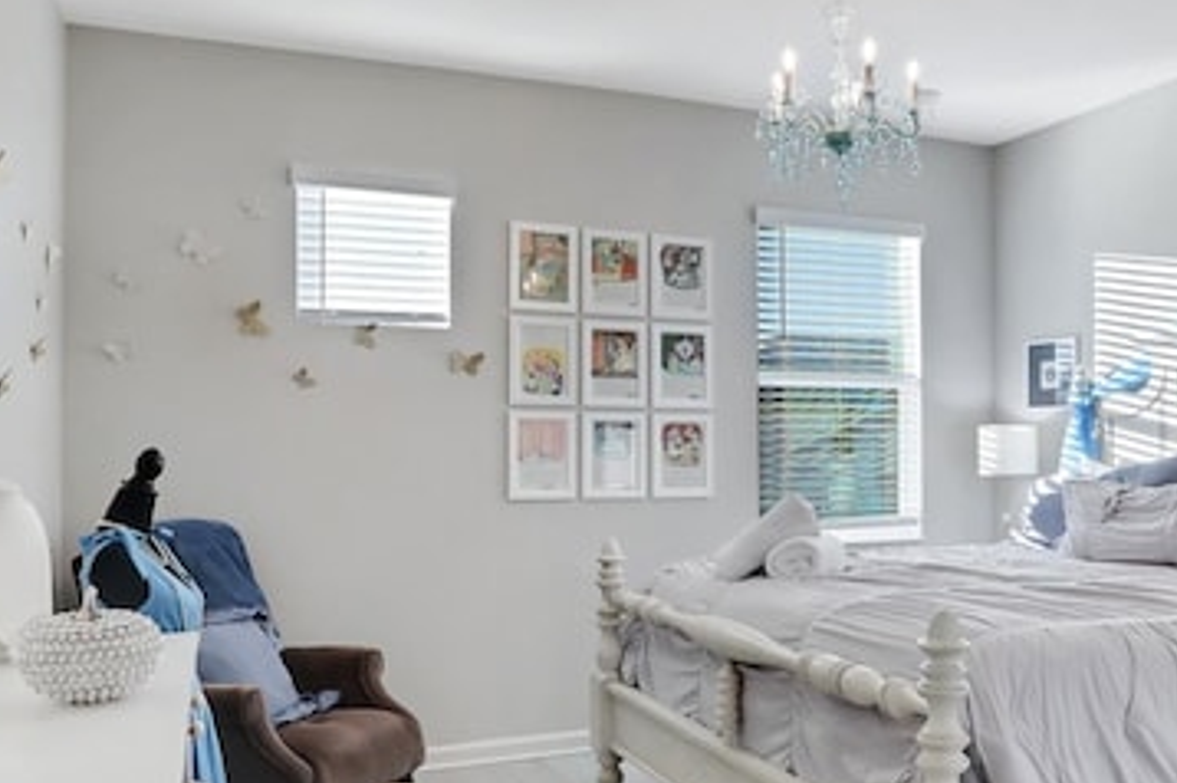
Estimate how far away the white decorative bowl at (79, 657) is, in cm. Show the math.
Edges: (15, 656), (159, 656)
Real size ≈ 20.4 cm
Size in pixels = 159 - 15 = 144 px
Focal length ≈ 1150 px
Depth = focal length · real size / size in pixels = 1150 · 20.4 / 144 = 162.9 cm
